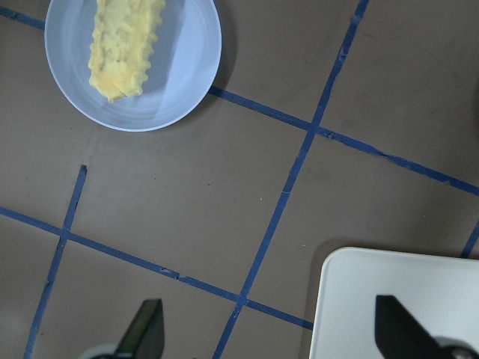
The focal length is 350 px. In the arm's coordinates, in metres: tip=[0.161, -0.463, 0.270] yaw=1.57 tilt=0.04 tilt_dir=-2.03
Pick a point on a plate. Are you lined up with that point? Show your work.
Plate: pixel (185, 59)
Spot straight below the gripper: (259, 205)
Gap right in the image ≈ -0.084 m
Gap up in the image ≈ 0.177 m
Image right, in the arm's axes = (cos(yaw), sin(yaw)) = (cos(1.57), sin(1.57)) = (0.001, 1.000)
Image up, in the arm's axes = (-sin(yaw), cos(yaw)) = (-1.000, 0.001)
Move = gap right * image right + gap up * image up = -0.084 * (0.001, 1.000) + 0.177 * (-1.000, 0.001) = (-0.177, -0.084) m
New position = tip + move = (0.161, -0.463) + (-0.177, -0.084) = (-0.016, -0.547) m
Distance to move = sqrt((-0.177)^2 + (-0.084)^2) = 0.196 m
Lined up (within 0.02 m)? 0.196 >= 0.02, so no
